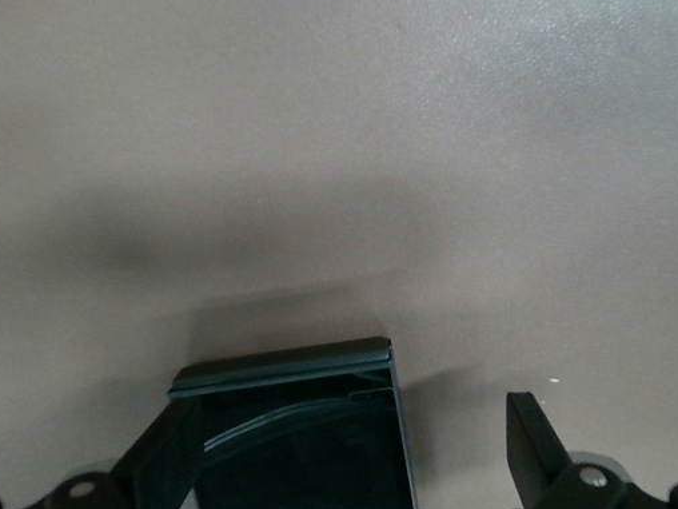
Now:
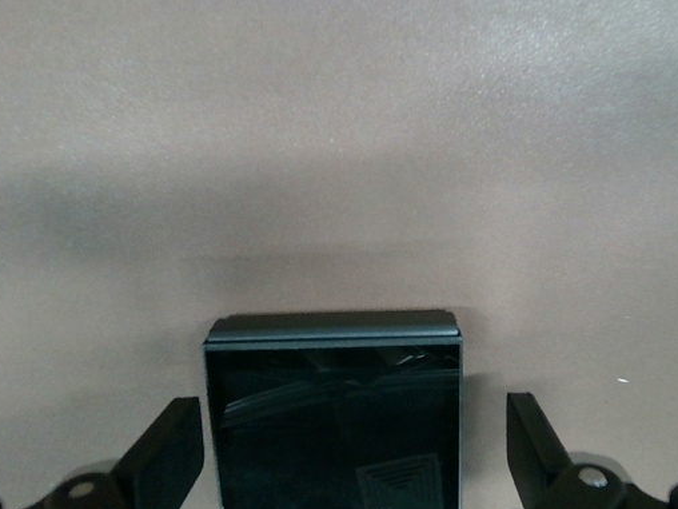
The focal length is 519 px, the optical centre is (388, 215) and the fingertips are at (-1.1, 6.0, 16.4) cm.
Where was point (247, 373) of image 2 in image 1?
[212, 413]
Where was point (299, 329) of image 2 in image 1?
[254, 369]
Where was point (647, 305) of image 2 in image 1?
[565, 310]
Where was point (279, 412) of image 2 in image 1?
[244, 445]
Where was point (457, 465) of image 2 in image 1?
[406, 474]
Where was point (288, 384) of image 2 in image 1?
[250, 419]
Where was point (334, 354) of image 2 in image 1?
[287, 387]
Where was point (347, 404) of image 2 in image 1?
[302, 431]
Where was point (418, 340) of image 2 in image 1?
[354, 366]
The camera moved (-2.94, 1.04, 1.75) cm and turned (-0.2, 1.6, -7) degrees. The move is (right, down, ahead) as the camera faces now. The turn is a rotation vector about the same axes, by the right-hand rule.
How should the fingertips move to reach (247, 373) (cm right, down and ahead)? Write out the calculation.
In image 1: (212, 413)
Lens distortion: small
Corrected for the turn = (212, 413) rotated by (0.2, -1.6, 7) degrees = (173, 389)
Shift in x = 173 - 247 = -74 px
Pixels from centre = 173 - 388 = -215 px
Depth = (focal length · move right - pixels from centre · move ahead) / shift = (519 · (-2.94) - (-215) · 1.75) / (-74) = (-1525.86 - (-376.25)) / (-74) = -1149.61 / (-74) = 15.5 cm
Right of the camera = (x - centre x) · depth / focal length = (247 - 388) · 15.5 / 519 = -4.2 cm
Down from the camera = (y - centre y) · depth / focal length = (373 - 215) · 15.5 / 519 = 4.7 cm
Offset = (right, down, depth) - fingertips = (-4.2, 4.7, 15.5) - (-1.1, 6.0, 16.4) = (-3.1, -1.3, -0.9) cm
Between the fingers? maybe
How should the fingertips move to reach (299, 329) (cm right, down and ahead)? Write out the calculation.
In image 1: (254, 369)
Lens distortion: small
Corrected for the turn = (254, 369) rotated by (0.2, -1.6, 7) degrees = (221, 350)
Shift in x = 221 - 299 = -78 px
Pixels from centre = 221 - 388 = -167 px
Depth = (focal length · move right - pixels from centre · move ahead) / shift = (519 · (-2.94) - (-167) · 1.75) / (-78) = (-1525.86 - (-292.25)) / (-78) = -1233.61 / (-78) = 15.8 cm
Right of the camera = (x - centre x) · depth / focal length = (299 - 388) · 15.8 / 519 = -2.7 cm
Down from the camera = (y - centre y) · depth / focal length = (329 - 215) · 15.8 / 519 = 3.5 cm
Offset = (right, down, depth) - fingertips = (-2.7, 3.5, 15.8) - (-1.1, 6.0, 16.4) = (-1.6, -2.5, -0.6) cm
Between the fingers? no
